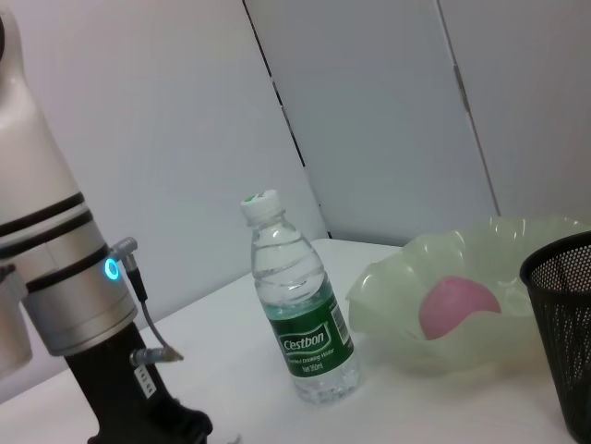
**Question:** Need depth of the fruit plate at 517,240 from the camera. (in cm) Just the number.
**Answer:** 54.1

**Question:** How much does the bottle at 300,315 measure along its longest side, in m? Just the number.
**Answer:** 0.180

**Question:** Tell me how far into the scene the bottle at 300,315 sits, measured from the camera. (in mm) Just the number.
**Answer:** 442

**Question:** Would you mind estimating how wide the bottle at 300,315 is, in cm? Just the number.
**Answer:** 5.9

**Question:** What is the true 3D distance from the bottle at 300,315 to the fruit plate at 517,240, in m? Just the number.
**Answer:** 0.237

